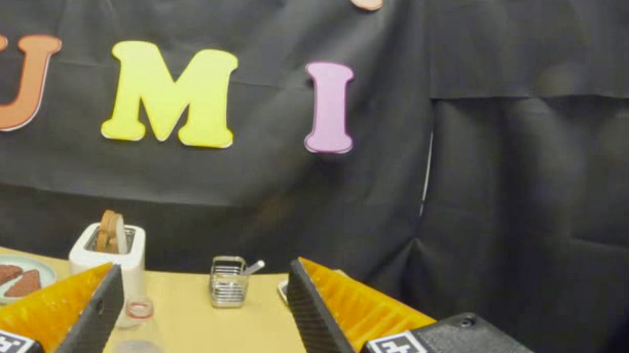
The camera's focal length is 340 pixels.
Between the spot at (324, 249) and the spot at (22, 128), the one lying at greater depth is the spot at (324, 249).
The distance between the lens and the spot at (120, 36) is 0.69 m.
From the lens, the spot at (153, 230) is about 0.78 m away.
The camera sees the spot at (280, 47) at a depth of 0.89 m.
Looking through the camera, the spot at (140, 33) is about 0.71 m away.
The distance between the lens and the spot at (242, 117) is 0.86 m.
